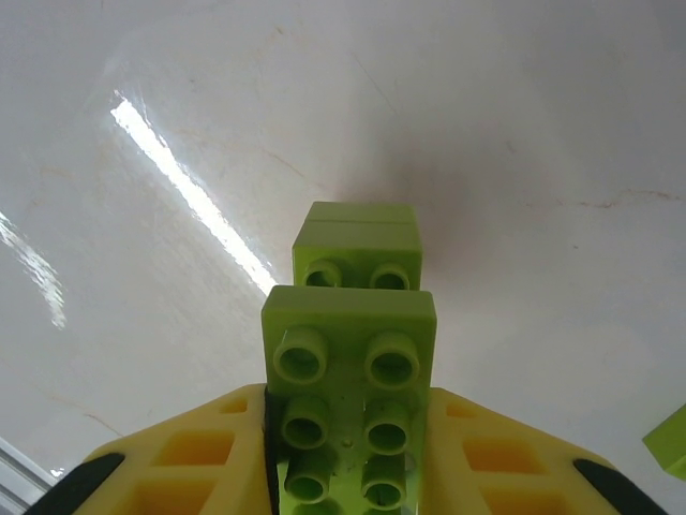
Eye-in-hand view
Say which is nearer to the lens: the part-built carrot at column 357, row 243 or the oblong lime-green brick at column 348, row 364.
The oblong lime-green brick.

Depth reading at the bench at column 161, row 129, in cm? Round it.
17 centimeters.

Of the spot at column 357, row 384 and the spot at column 564, row 422, which sits deeper in the scene?
The spot at column 564, row 422.

For the spot at column 60, row 409 and the spot at column 376, row 493, whose distance to the camera is larger?
The spot at column 60, row 409.

Which of these two is further from the camera: the spot at column 539, row 452, the spot at column 579, row 136?
The spot at column 579, row 136.

The spot at column 278, row 142 is how far from the camera, in cm? Round it.
17 centimeters.

